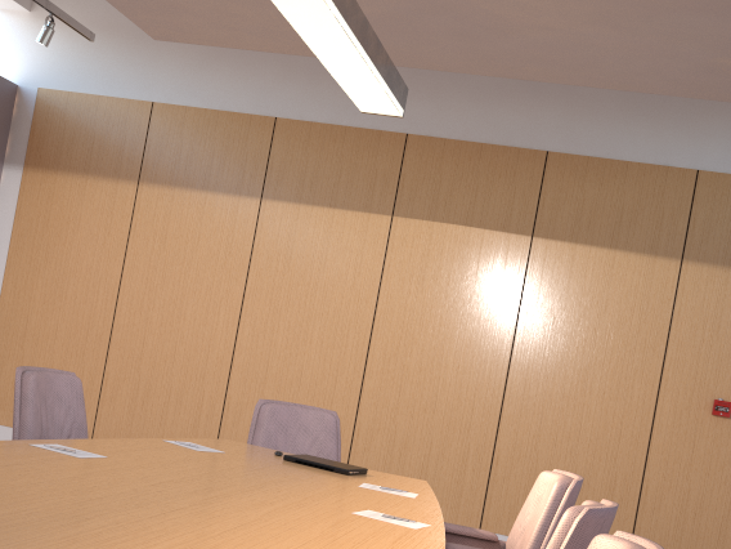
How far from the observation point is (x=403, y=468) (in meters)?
8.81

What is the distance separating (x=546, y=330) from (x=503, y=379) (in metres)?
0.48

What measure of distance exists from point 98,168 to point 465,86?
311 centimetres

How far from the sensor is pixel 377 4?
20.0 ft

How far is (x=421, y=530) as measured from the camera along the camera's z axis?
3.72 m

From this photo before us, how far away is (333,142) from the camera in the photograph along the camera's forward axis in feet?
30.1

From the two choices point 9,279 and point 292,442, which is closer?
point 292,442

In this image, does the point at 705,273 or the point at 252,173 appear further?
the point at 252,173

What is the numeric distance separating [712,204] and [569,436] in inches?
77.9

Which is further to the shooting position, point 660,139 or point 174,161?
point 174,161

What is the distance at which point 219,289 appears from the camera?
923 centimetres

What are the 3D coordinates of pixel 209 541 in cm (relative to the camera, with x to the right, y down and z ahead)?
(-39, 67, 281)

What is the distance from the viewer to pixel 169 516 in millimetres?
3068

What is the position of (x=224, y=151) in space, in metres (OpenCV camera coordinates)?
(-1.16, -1.01, 9.34)

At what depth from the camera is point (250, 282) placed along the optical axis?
30.1 feet

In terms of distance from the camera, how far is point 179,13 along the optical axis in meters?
6.87

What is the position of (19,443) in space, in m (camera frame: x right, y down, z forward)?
(-1.22, 0.60, 3.94)

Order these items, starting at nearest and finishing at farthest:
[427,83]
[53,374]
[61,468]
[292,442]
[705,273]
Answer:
[61,468]
[53,374]
[292,442]
[705,273]
[427,83]

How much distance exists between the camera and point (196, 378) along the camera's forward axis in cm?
920

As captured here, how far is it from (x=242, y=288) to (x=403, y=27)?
3.35 metres

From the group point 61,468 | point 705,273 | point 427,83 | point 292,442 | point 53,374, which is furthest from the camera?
point 427,83

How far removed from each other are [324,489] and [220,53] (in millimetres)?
5862

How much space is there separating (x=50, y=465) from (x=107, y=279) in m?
6.00
